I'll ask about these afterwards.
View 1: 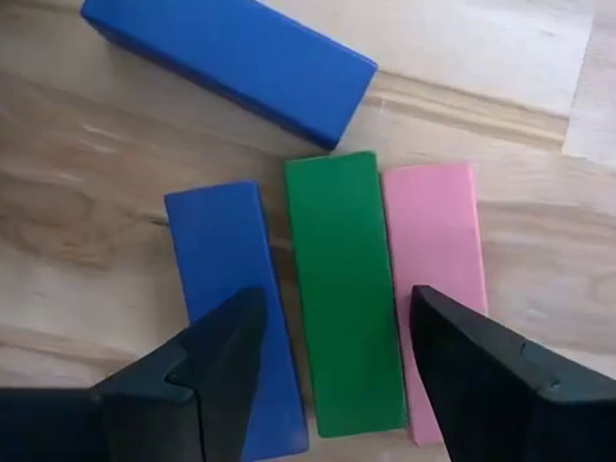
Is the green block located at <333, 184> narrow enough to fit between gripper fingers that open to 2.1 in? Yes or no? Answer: yes
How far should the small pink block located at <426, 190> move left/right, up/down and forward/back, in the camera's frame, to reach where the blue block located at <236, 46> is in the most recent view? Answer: left: 2.0 in, up: 1.5 in, back: 0.1 in
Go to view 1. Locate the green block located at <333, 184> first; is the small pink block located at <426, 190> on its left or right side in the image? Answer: right
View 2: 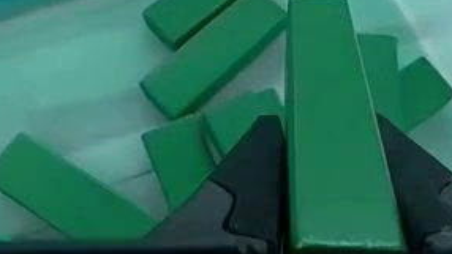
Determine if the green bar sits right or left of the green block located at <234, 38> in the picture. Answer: right
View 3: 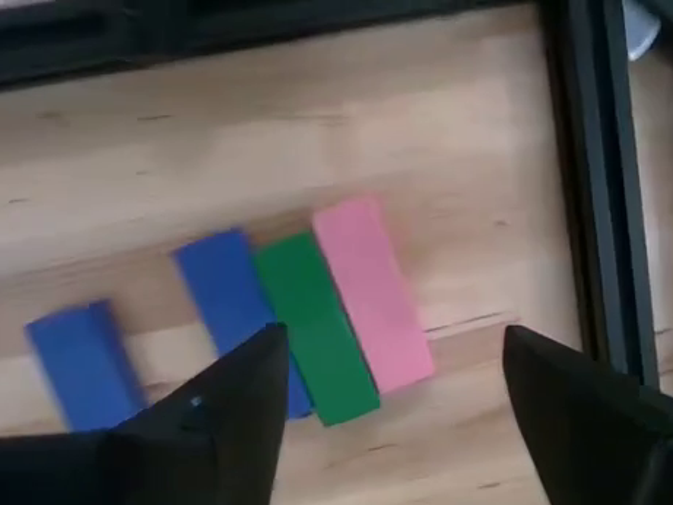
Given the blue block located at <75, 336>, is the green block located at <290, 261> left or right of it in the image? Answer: right
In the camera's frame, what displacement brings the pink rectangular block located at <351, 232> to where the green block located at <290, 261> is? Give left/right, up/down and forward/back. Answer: left: 0.9 in, down: 0.4 in, back: 0.2 in
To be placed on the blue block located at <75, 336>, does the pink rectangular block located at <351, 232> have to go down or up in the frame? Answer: down
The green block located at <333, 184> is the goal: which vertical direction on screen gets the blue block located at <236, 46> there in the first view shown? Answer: down
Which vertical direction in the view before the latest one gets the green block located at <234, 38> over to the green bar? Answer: down
